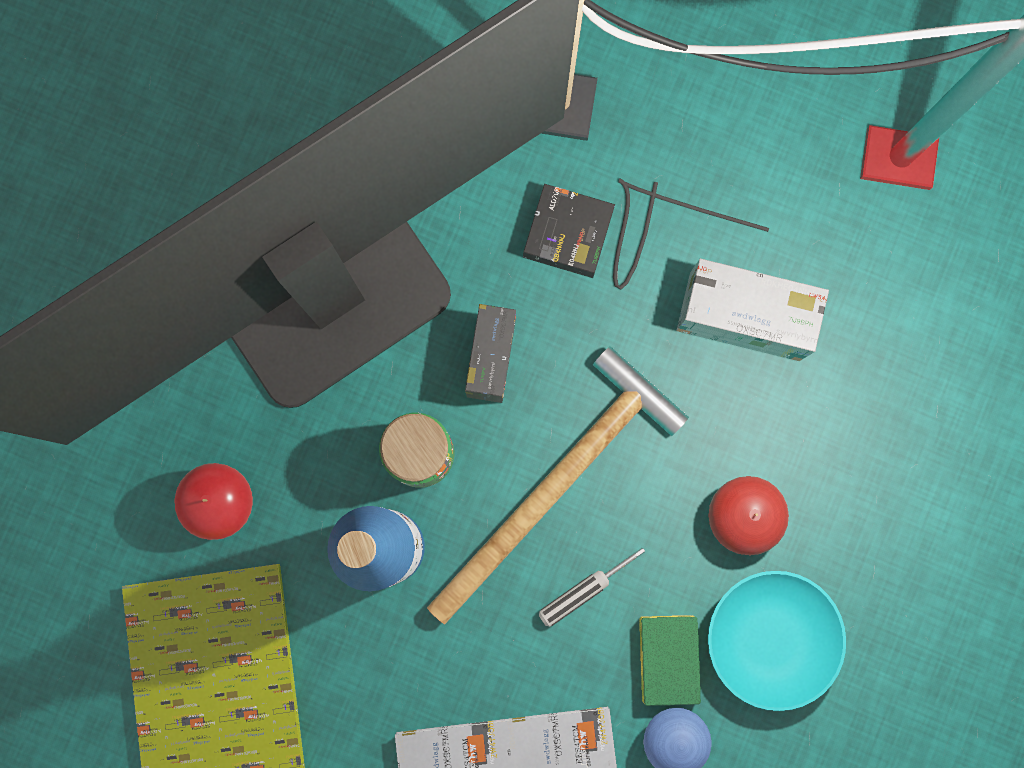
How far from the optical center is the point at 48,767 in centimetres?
139.0

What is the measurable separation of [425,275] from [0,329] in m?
0.45

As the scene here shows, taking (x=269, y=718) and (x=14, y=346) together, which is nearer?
(x=14, y=346)

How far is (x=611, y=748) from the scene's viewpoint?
1.38 m

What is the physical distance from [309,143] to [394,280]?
444mm

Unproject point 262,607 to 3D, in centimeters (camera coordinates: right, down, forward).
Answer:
(-25.4, 22.7, 139.7)

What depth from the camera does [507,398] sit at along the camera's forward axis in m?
1.43

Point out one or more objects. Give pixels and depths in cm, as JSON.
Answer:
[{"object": "box", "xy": [752, 310], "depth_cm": 136.8}]

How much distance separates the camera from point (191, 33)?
1.48m

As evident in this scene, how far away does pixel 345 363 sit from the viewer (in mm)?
1427

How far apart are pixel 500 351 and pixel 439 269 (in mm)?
129

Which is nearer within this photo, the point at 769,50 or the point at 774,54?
the point at 769,50

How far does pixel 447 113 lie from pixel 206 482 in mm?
464

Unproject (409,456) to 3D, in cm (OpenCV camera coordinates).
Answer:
(-9.8, 7.0, 131.8)

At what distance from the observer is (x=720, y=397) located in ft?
4.71

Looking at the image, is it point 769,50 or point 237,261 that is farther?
point 769,50

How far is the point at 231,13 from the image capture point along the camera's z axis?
1479 mm

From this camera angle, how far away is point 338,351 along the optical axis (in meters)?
1.43
